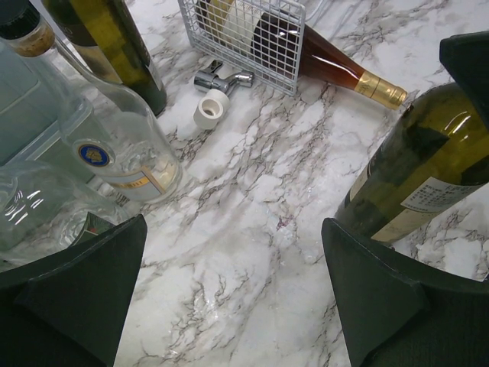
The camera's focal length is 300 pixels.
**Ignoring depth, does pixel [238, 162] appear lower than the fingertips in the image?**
no

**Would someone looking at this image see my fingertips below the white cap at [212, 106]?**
yes

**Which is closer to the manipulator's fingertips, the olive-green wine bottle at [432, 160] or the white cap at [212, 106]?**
the olive-green wine bottle

